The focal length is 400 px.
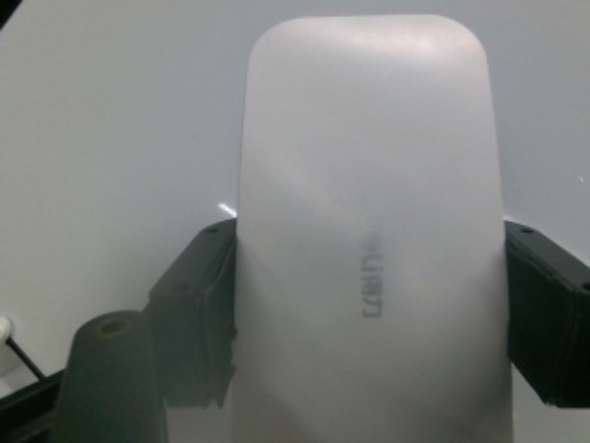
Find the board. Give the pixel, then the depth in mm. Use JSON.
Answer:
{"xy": [76, 139], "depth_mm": 205}

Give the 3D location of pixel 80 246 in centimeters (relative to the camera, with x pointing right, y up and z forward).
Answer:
(-9.8, -1.1, 19.3)

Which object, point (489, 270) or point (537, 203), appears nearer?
point (489, 270)

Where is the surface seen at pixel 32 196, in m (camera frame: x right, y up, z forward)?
(-0.128, 0.012, 0.206)

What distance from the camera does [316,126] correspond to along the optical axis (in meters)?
0.091

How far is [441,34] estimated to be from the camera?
0.093 m

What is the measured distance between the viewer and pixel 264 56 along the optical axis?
0.316 feet

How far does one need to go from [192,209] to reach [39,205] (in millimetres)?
82

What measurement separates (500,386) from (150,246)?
0.150m

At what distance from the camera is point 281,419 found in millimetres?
83

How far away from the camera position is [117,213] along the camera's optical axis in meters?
0.191

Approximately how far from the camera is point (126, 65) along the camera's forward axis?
8.09 inches

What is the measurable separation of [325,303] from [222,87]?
0.453 feet

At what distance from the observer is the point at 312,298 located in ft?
0.275

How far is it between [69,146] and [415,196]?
7.28 inches

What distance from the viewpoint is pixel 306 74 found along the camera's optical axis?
0.309 ft

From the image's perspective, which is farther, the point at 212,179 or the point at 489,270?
the point at 212,179

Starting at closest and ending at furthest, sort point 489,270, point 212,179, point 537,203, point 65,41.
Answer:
point 489,270
point 537,203
point 212,179
point 65,41
